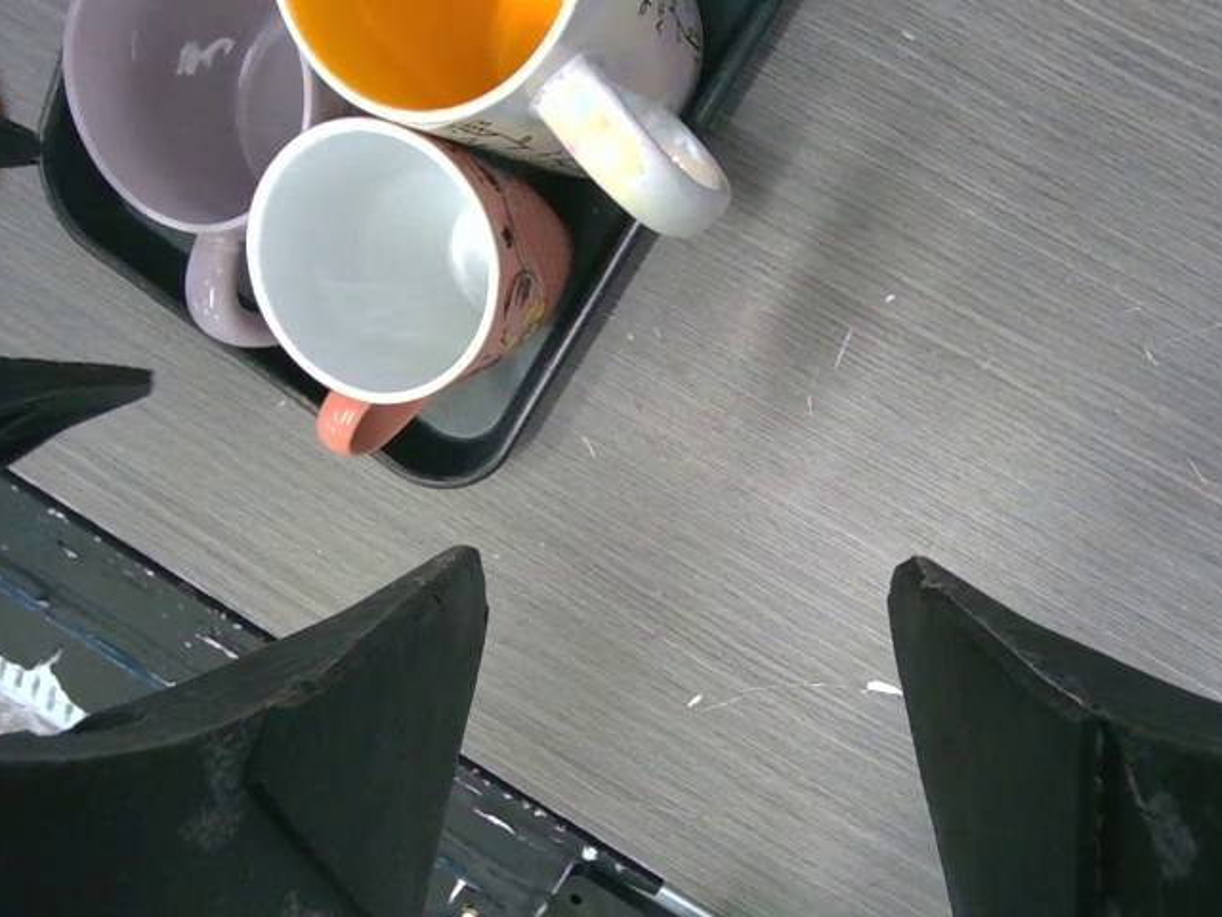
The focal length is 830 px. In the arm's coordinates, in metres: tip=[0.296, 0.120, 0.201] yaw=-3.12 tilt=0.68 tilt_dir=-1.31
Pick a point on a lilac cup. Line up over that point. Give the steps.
Lilac cup: pixel (197, 90)
Going straight down, the gripper lands at: (784, 414)
Gap right in the picture ≈ -0.233 m
Gap up in the picture ≈ 0.129 m
Picture right, in the arm's axes = (cos(yaw), sin(yaw)) = (cos(-3.12), sin(-3.12)) = (-1.000, -0.022)
Picture up, in the arm's axes = (-sin(yaw), cos(yaw)) = (0.022, -1.000)
Move = gap right × picture right + gap up × picture up = -0.233 × (-1.000, -0.022) + 0.129 × (0.022, -1.000) = (0.236, -0.124) m
Target = tip + move = (0.296, 0.120) + (0.236, -0.124) = (0.532, -0.004) m
Length of the move = √(0.236² + (-0.124)²) = 0.267 m
Lined up before the move (within 0.02 m)? 0.267 ≥ 0.02, so no
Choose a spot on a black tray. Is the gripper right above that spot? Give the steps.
Black tray: pixel (451, 449)
Going straight down, the gripper lands at: (784, 414)
Gap right in the picture ≈ -0.144 m
Gap up in the picture ≈ -0.018 m
Picture right, in the arm's axes = (cos(yaw), sin(yaw)) = (cos(-3.12), sin(-3.12)) = (-1.000, -0.022)
Picture up, in the arm's axes = (-sin(yaw), cos(yaw)) = (0.022, -1.000)
Move = gap right × picture right + gap up × picture up = -0.144 × (-1.000, -0.022) + (-0.018) × (0.022, -1.000) = (0.144, 0.021) m
Target = tip + move = (0.296, 0.120) + (0.144, 0.021) = (0.440, 0.141) m
Length of the move = √(0.144² + 0.021²) = 0.146 m
Lined up (within 0.02 m)? 0.146 ≥ 0.02, so no
